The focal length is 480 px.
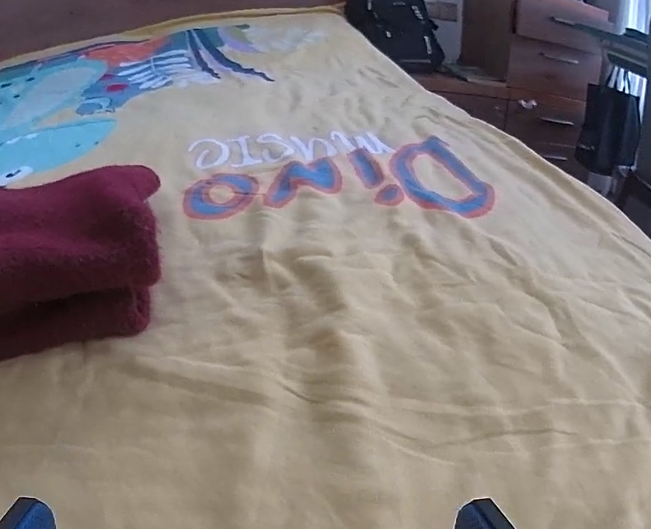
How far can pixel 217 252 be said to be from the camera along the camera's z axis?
41.3cm

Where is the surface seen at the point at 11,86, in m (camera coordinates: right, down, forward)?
(-0.946, -0.622, 1.217)

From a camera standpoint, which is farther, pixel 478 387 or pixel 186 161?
pixel 186 161

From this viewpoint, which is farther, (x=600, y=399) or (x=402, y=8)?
(x=402, y=8)

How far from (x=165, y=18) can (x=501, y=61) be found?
1.246 meters

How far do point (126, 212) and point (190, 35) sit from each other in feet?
4.369

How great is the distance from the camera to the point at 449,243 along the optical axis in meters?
0.430

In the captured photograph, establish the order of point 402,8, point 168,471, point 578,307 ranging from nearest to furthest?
point 168,471 → point 578,307 → point 402,8

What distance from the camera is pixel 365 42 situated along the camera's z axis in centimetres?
146.6

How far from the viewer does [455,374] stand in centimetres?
30.3

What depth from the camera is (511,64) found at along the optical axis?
1.589m

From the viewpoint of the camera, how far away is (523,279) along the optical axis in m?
0.392

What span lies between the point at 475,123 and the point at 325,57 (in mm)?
611

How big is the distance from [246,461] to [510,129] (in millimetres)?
1782

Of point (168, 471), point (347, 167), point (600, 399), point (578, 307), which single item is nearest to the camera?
point (168, 471)

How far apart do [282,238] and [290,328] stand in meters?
0.116

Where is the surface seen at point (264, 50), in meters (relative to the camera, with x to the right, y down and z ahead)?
(-0.154, -0.629, 1.299)

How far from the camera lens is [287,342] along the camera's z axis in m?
0.320

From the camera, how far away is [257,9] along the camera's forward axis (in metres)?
1.568

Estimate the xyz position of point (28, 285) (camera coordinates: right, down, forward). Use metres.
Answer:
(-0.196, 0.007, 0.277)

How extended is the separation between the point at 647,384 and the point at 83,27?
6.443 ft

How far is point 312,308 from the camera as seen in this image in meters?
0.345
